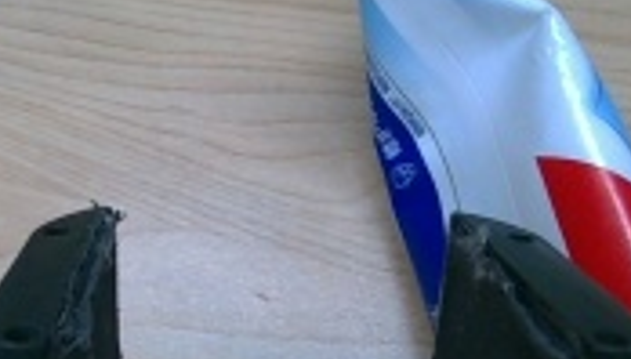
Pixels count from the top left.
(1) Depth to point (186,19), please. Answer in metres. Tell me briefly.
Solution: About 0.200 m from the camera.
(2) Estimate, in the real 3D scene, the distance from point (618,164) to point (161,70). Answer in metres. Tell me briefly.
Solution: Around 0.109 m, point to point.
(3) Camera-to-point (433,92) range? Answer in metres. Tell me briefly.
Solution: I'd say 0.151 m.
(4) Estimate depth: point (317,215). Answer in metres. Tell me briefly.
Solution: It's 0.167 m away.
(5) Determine the distance from point (433,92) to point (317,215). Answer in metres. Tell me briefly.
Solution: 0.035 m
(6) Can you estimate how far point (59,23) is from point (186,19)? Answer in metres. Tell me briefly.
Solution: About 0.033 m, straight-line.
(7) Point (161,70) or point (618,164), farther from camera? Tell me briefly.
Solution: The more distant is point (161,70).
(8) From where this photo was taken, how far away is point (59,23)? Answer in metres. Tell me briefly.
Solution: It's 0.201 m away.
